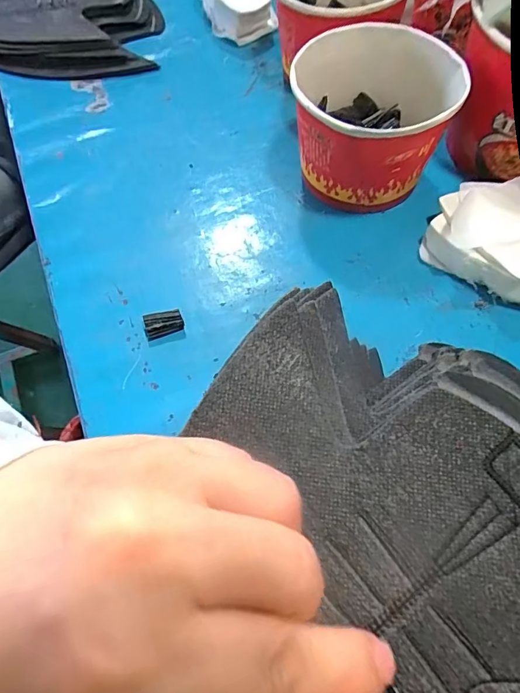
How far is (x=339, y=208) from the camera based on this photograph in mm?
372

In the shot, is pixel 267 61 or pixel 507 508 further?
pixel 267 61

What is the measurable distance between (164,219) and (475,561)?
31.3 cm

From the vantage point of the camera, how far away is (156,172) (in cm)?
38.7

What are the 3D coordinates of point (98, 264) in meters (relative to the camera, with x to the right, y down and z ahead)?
(-0.122, -0.062, 0.346)

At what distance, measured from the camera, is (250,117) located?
0.424m

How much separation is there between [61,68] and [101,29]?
0.190 ft

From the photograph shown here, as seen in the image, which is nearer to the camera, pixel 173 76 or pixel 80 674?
pixel 80 674

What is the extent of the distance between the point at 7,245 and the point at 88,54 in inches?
12.69

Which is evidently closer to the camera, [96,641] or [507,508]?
[96,641]

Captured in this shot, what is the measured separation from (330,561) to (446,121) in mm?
285

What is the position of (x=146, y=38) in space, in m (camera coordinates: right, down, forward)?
(-0.117, -0.317, 0.473)

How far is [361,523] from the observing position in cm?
16.0

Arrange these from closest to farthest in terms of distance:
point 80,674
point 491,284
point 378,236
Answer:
point 80,674 → point 491,284 → point 378,236

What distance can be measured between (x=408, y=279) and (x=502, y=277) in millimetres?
62

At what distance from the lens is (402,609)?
14.9 cm

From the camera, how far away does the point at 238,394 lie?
0.582 feet

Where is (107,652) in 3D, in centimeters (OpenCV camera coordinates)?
(-3.1, 6.2, 9.4)

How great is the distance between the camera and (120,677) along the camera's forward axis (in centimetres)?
9.3

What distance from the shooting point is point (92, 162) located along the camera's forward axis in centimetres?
39.2

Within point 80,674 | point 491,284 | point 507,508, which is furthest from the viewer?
point 491,284

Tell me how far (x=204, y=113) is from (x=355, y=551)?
39.7 cm

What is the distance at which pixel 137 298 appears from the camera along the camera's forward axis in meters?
0.333
